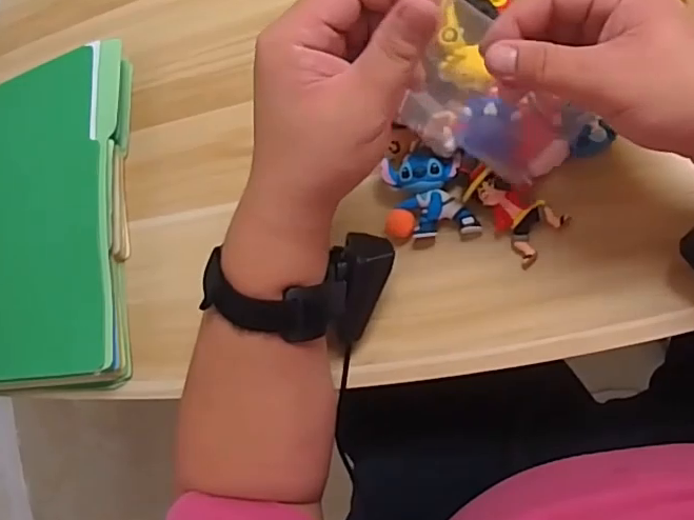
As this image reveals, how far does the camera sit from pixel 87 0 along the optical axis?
61.0 centimetres

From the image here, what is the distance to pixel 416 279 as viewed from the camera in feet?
1.455

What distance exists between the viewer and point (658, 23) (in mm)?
271

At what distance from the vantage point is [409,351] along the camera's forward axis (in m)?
0.436

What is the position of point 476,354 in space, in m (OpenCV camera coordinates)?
(0.083, 0.063, 0.418)

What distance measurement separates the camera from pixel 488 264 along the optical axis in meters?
0.424

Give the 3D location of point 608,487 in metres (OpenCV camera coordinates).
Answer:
(0.157, 0.151, 0.372)

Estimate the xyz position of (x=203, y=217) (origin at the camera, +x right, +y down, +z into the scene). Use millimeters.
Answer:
(-121, -32, 536)

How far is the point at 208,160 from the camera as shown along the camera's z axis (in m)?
0.537

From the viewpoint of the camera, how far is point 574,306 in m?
0.401

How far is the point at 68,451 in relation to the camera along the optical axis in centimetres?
144.3

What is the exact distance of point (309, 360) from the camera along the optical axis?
0.399m
